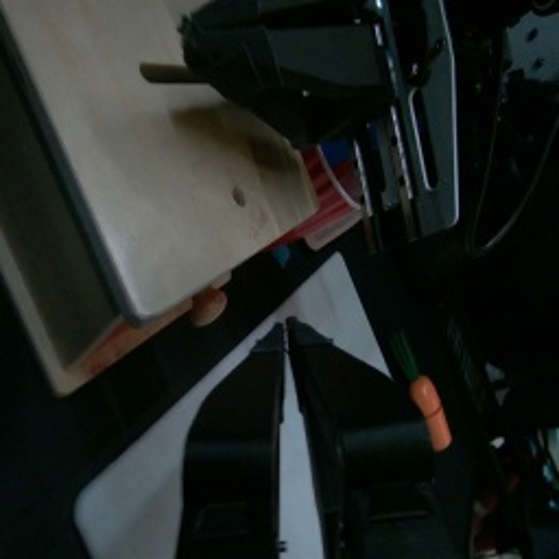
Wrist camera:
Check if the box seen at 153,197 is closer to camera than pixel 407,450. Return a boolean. false
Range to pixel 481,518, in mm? 466 millimetres
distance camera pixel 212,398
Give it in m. 0.09 metres
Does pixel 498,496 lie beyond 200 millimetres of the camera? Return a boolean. true
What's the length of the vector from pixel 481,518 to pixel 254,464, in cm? 53 centimetres
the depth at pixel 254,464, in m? 0.07 metres
